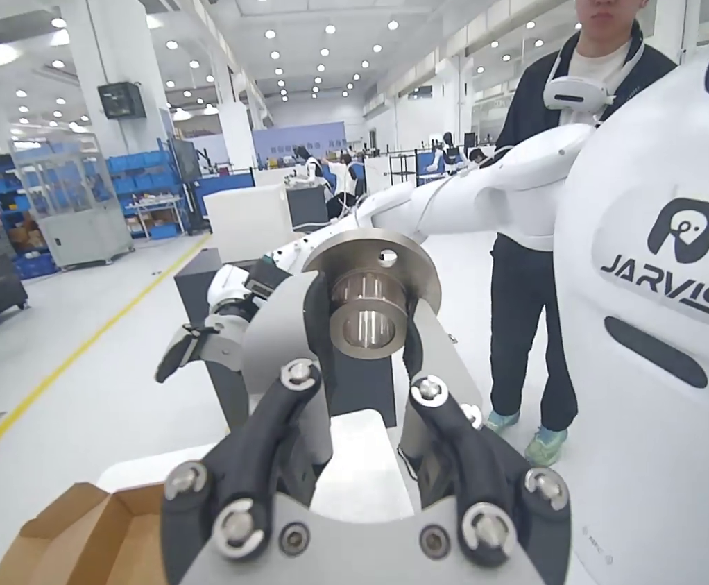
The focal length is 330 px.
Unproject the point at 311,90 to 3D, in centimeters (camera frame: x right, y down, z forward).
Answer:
(-93.4, -441.1, 735.3)

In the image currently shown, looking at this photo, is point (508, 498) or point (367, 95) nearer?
point (508, 498)

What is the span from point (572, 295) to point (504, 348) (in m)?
1.06

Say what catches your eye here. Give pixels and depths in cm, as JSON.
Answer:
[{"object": "sleeve", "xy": [377, 258], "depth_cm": 11.8}]

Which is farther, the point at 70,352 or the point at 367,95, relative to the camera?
the point at 367,95

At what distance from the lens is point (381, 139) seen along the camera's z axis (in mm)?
7055

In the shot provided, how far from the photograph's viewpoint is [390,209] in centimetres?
58.3

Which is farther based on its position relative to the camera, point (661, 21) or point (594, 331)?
point (661, 21)

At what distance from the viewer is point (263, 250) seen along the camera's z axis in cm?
124.0

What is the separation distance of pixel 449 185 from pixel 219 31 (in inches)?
339.06

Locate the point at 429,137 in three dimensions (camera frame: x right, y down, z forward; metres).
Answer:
(1.592, -3.272, 7.063)

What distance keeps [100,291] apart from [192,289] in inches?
159.38

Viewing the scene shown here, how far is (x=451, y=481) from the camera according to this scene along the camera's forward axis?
0.230 ft

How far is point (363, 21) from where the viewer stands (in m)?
6.91

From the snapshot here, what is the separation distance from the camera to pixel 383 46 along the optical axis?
7.17 metres

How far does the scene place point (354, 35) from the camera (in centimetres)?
702.2

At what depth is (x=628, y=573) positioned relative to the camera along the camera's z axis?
0.24m

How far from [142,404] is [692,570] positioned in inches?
95.00
